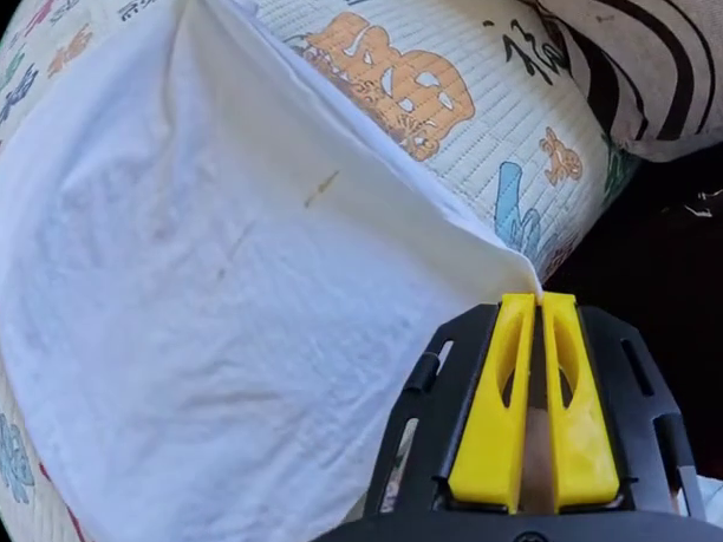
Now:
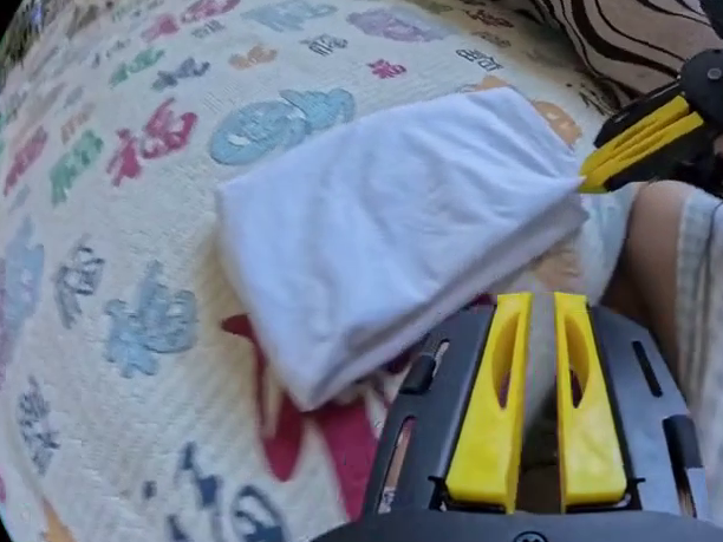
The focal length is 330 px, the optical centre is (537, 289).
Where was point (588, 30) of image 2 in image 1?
out of view
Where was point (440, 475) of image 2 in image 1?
on the gripper
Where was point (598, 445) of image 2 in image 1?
moved
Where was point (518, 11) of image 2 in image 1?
out of view
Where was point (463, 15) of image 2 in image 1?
out of view
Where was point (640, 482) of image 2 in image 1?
on the gripper
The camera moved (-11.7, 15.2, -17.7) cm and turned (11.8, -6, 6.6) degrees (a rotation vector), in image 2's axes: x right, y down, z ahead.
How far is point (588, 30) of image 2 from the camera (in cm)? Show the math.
Match in image 1: out of view, so can't triangulate
Depth ≈ 52.5 cm
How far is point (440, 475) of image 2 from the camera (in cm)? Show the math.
Match in image 1: it moves with the camera, so can't triangulate
Depth ≈ 6.3 cm
